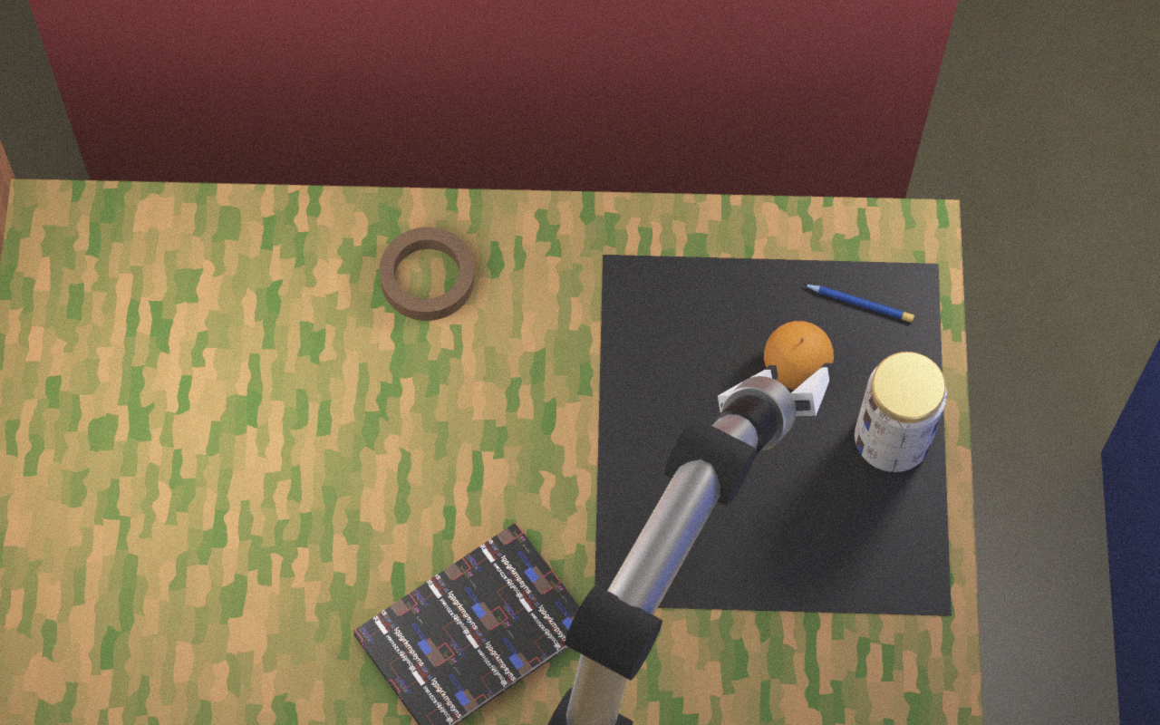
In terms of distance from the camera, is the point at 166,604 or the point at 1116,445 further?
the point at 1116,445

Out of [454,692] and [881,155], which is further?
[881,155]

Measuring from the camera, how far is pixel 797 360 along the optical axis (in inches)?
111.87

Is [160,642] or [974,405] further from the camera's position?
[974,405]

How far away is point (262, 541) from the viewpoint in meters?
2.819

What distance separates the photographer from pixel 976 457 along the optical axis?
3720mm

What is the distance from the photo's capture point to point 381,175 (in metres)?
3.558

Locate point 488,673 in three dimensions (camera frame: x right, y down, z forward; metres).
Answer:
(-0.098, 0.334, 2.743)

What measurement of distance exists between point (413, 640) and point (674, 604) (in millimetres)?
287

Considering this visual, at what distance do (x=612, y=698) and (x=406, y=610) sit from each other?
406 mm

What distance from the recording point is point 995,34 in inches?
158.18

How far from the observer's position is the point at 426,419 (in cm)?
288.2

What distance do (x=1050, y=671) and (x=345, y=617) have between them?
1228 mm

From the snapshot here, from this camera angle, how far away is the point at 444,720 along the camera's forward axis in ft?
8.927

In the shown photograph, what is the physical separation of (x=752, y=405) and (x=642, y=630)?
33.1 centimetres

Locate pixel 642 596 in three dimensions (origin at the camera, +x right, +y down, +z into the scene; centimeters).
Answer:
(5.9, 21.8, 237.9)

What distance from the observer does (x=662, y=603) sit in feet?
9.164
